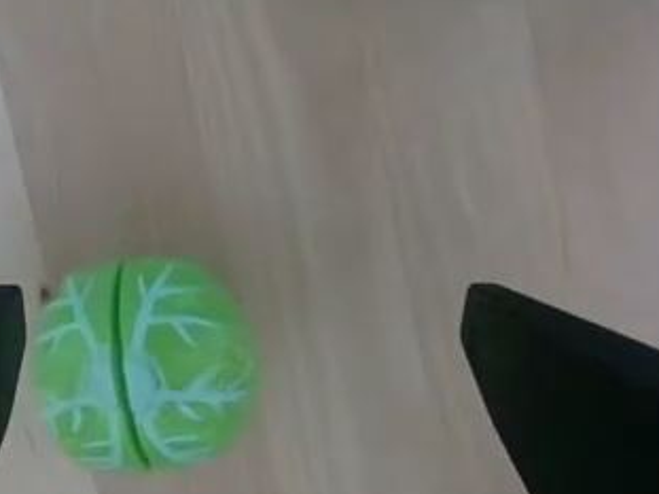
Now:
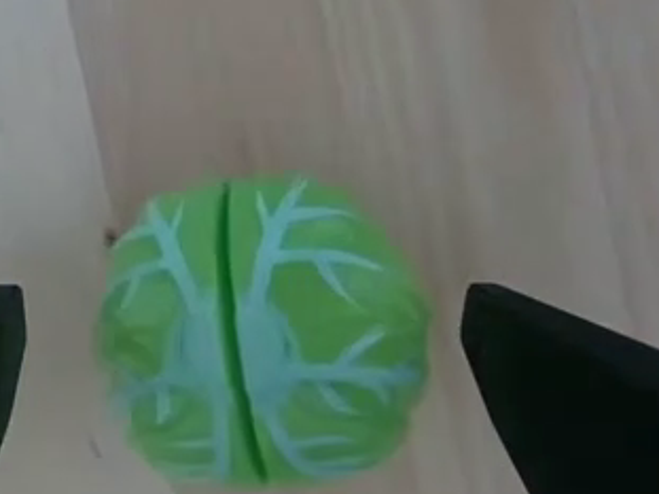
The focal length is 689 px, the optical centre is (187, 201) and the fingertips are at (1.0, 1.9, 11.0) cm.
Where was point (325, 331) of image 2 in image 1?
[181, 369]
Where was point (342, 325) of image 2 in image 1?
[191, 365]
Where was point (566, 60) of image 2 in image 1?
[372, 155]
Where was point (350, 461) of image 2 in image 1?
[203, 450]
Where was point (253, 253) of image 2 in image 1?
[134, 318]
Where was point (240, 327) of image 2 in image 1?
[126, 367]
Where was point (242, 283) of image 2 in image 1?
[127, 337]
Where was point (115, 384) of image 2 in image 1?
[44, 405]
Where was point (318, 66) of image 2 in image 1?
[193, 162]
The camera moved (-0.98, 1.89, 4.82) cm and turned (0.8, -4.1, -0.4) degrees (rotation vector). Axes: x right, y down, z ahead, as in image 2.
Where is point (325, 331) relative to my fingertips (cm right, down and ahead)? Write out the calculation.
Match in image 1: (181, 369)
Lens distortion: small
Without the rotation = (181, 369) rotated by (-0.8, 4.1, 0.4) degrees = (229, 380)
Parallax in x = 229 - 325 = -96 px
Pixels from centre = 229 - 187 = 42 px
Depth = (focal length × move right - pixels from centre × move ahead) / parallax = (689 × (-0.98) - 42 × 4.82) / (-96) = (-675.22 - 202.44) / (-96) = -877.66 / (-96) = 9.1 cm
Right of the camera = (x - centre x) × depth / focal length = (325 - 187) × 9.1 / 689 = 1.8 cm
Down from the camera = (y - centre y) × depth / focal length = (331 - 201) × 9.1 / 689 = 1.7 cm
Offset = (right, down, depth) - fingertips = (1.8, 1.7, 9.1) - (1.0, 1.9, 11.0) = (0.8, -0.2, -1.9) cm
Between the fingers? yes
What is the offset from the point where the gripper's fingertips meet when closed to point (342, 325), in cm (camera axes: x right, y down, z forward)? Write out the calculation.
Match in image 1: (191, 365)
Lens distortion: small
Without the rotation = (191, 365) rotated by (-0.8, 4.1, 0.4) degrees = (239, 376)
Parallax in x = 239 - 342 = -103 px
Pixels from centre = 239 - 187 = 52 px
Depth = (focal length × move right - pixels from centre × move ahead) / parallax = (689 × (-0.98) - 52 × 4.82) / (-103) = (-675.22 - 250.64) / (-103) = -925.86 / (-103) = 9.0 cm
Right of the camera = (x - centre x) × depth / focal length = (342 - 187) × 9.0 / 689 = 2.0 cm
Down from the camera = (y - centre y) × depth / focal length = (325 - 201) × 9.0 / 689 = 1.6 cm
Offset = (right, down, depth) - fingertips = (2.0, 1.6, 9.0) - (1.0, 1.9, 11.0) = (1.0, -0.3, -2.0) cm
Between the fingers? yes
